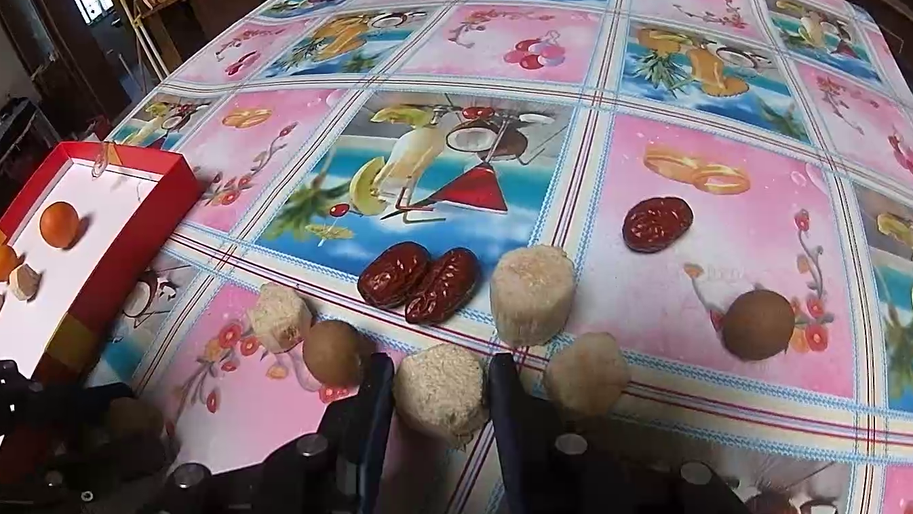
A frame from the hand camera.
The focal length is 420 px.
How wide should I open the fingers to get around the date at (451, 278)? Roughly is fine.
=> Around 15 millimeters, I'd say.
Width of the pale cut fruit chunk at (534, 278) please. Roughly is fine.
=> Close to 23 millimeters.
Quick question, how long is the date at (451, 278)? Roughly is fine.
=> It's about 28 millimeters long.
